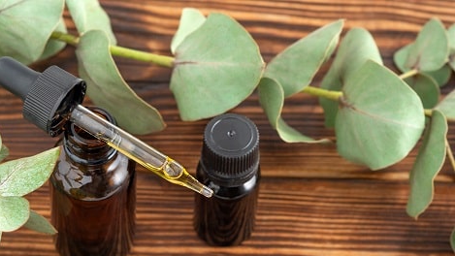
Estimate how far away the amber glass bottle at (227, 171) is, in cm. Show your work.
Opposite edges: (230, 113), (224, 246)
Physical size ≈ 5.3 cm
Apparent size = √((230 - 224)² + (246 - 113)²) = 133 px
Focal length ≈ 1460 px
Distance from the camera = focal length × physical size / apparent size = 1460 × 5.3 / 133 = 58.2 cm
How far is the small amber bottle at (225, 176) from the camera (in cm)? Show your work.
Opposite edges: (230, 113), (224, 246)
Physical size ≈ 5.3 cm
Apparent size = √((230 - 224)² + (246 - 113)²) = 133 px
Distance from the camera = focal length × physical size / apparent size = 1460 × 5.3 / 133 = 58.2 cm
